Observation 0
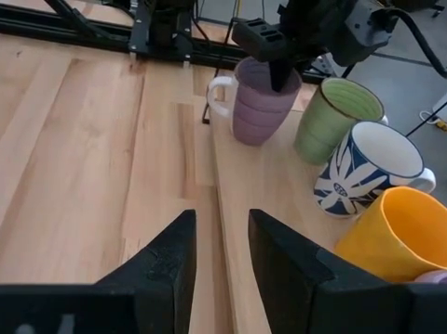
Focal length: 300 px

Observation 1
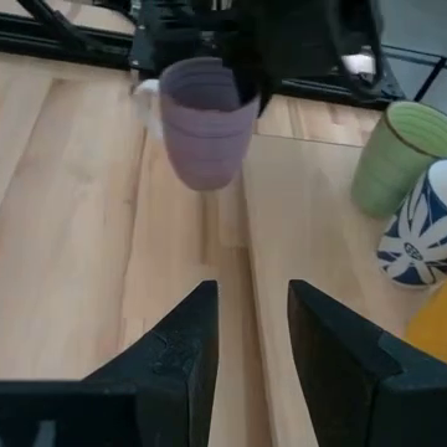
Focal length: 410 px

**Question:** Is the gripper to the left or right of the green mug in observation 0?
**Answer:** left

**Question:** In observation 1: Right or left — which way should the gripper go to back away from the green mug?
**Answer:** left

